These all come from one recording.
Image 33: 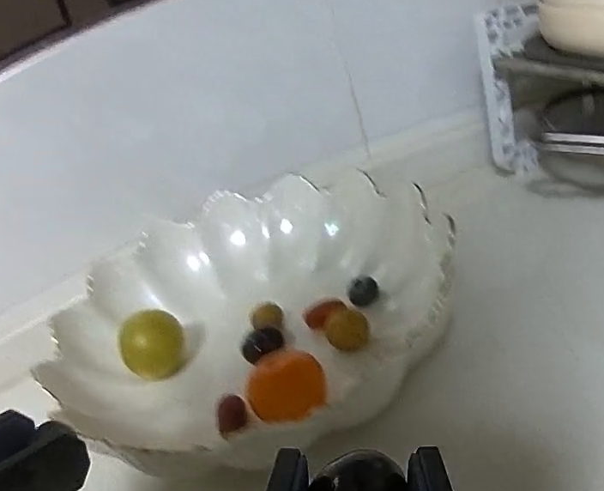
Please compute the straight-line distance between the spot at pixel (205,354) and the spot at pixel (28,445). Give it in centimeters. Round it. Roughly 25 centimetres
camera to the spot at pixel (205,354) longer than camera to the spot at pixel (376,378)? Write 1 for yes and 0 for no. 1
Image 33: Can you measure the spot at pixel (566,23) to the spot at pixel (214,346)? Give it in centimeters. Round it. Roughly 37 centimetres
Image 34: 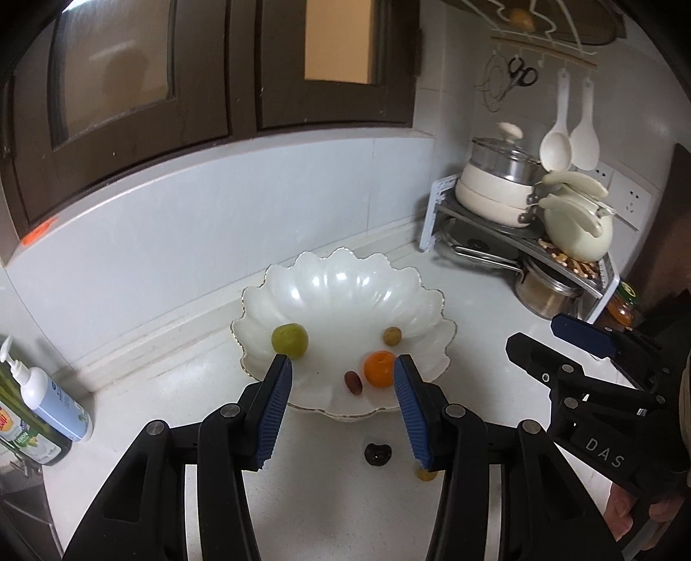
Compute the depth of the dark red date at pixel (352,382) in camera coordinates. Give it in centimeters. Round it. Roughly 31 centimetres
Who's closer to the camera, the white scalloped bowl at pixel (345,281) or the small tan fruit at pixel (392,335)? The small tan fruit
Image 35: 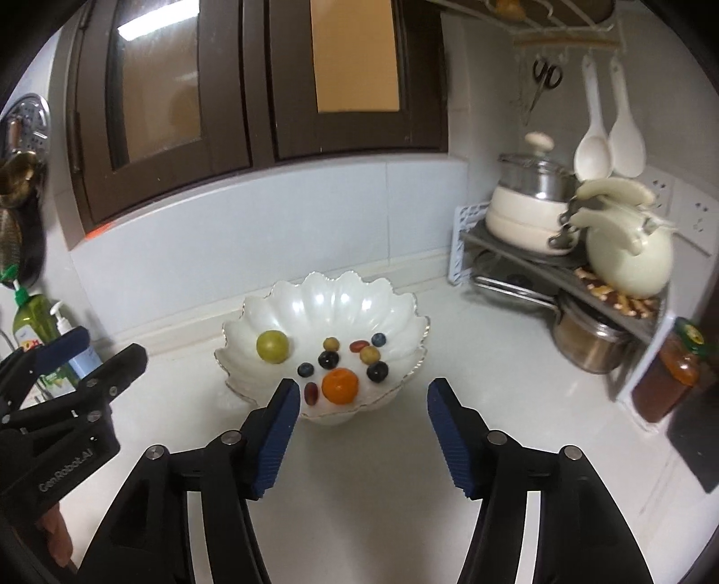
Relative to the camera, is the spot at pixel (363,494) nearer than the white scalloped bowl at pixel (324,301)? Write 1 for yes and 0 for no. 1
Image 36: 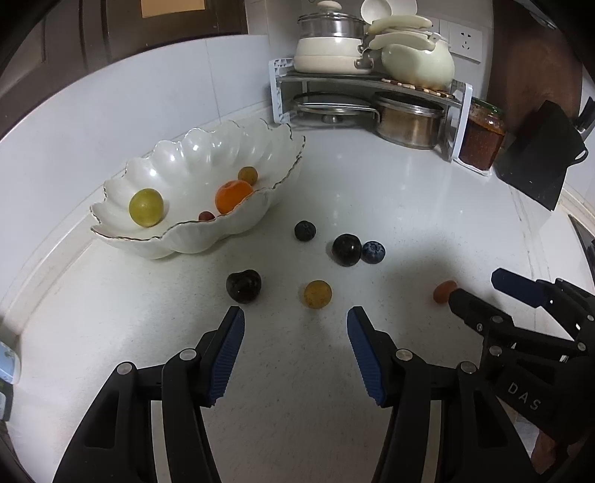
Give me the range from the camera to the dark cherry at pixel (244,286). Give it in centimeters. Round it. Roughly 18 centimetres
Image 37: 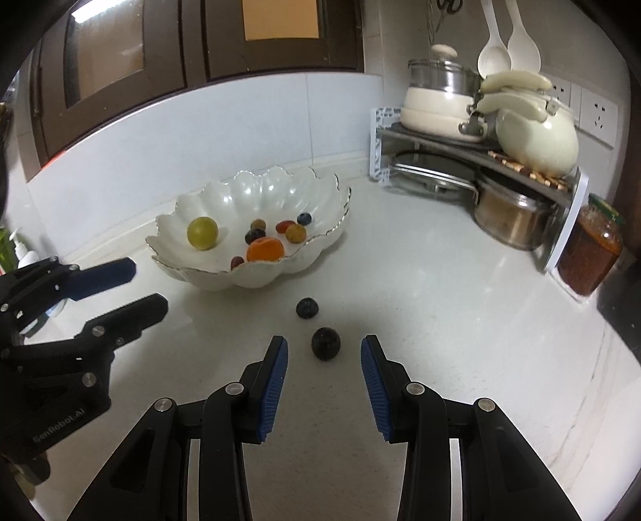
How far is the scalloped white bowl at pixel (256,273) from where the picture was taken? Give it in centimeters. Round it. Roughly 22 centimetres
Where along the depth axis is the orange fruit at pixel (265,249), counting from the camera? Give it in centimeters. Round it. Roughly 27 centimetres
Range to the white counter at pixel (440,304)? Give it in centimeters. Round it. Roughly 25 centimetres
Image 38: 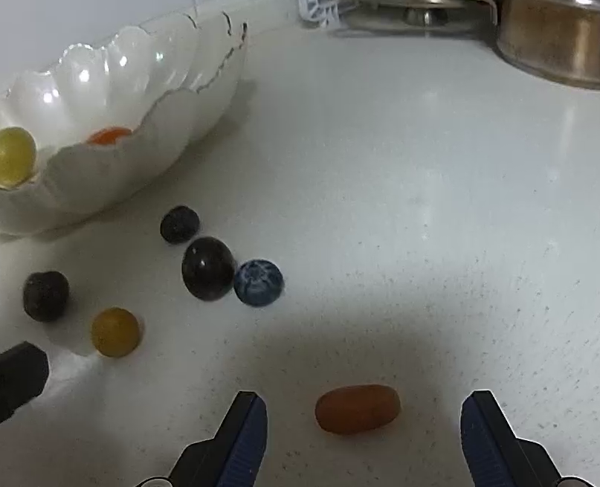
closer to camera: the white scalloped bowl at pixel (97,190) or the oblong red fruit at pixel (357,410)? The oblong red fruit
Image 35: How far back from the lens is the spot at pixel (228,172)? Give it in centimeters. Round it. Roughly 39 centimetres
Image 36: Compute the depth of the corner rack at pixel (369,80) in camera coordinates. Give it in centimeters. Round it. Roughly 35 centimetres
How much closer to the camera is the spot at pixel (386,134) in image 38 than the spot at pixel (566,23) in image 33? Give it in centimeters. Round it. 5 centimetres
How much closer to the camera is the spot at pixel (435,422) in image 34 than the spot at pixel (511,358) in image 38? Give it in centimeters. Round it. 9 centimetres
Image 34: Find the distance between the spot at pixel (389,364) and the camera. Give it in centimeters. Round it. Roughly 31 centimetres
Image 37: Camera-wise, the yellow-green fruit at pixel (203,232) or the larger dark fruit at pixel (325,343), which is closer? The larger dark fruit
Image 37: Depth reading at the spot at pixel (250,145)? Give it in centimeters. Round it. Roughly 40 centimetres
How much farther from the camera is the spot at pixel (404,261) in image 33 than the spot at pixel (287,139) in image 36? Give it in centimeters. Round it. 6 centimetres
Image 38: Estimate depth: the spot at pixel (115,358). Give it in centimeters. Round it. Roughly 20 centimetres
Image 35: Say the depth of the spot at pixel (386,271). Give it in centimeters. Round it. Roughly 53 centimetres
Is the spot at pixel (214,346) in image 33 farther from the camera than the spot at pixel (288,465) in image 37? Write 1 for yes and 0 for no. 1
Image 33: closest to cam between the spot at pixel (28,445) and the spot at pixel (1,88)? The spot at pixel (28,445)
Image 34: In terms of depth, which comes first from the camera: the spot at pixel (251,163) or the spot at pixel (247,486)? The spot at pixel (247,486)
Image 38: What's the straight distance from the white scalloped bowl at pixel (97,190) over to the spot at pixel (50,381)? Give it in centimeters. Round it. Roughly 11 centimetres
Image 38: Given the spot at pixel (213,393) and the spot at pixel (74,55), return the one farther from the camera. The spot at pixel (74,55)
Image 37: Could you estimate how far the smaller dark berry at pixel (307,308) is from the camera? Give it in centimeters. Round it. Roughly 25 centimetres
